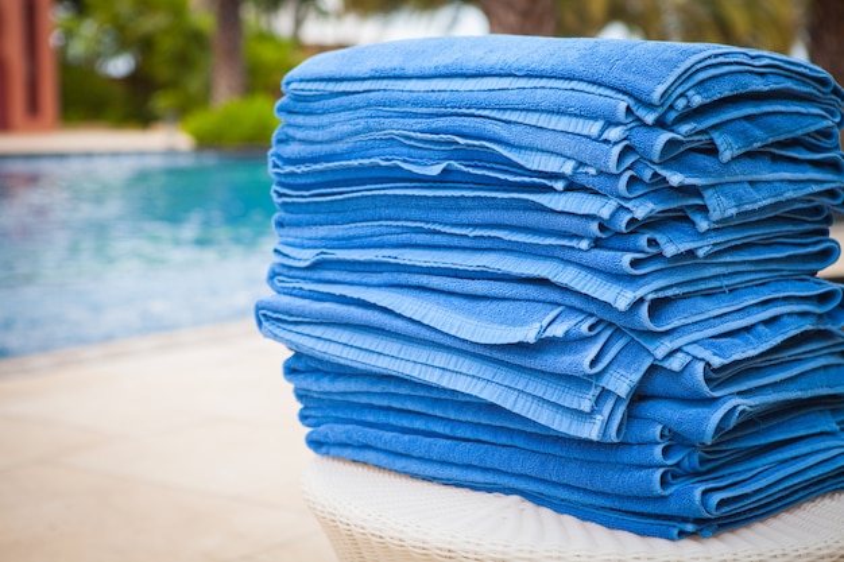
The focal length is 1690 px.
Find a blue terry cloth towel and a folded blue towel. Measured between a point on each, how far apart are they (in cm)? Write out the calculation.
Blue terry cloth towel: at (558, 298), depth ≈ 137.7 cm
Folded blue towel: at (575, 272), depth ≈ 136.4 cm
Difference across the image ≈ 2.4 cm
Depth difference = 137.7 - 136.4 = 1.3 cm
Distance = √(difference across the image² + depth difference²) = √(2.4² + 1.3²) = 2.7 cm
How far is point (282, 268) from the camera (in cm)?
155.6
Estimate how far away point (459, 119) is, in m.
1.414
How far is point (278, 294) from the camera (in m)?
1.563
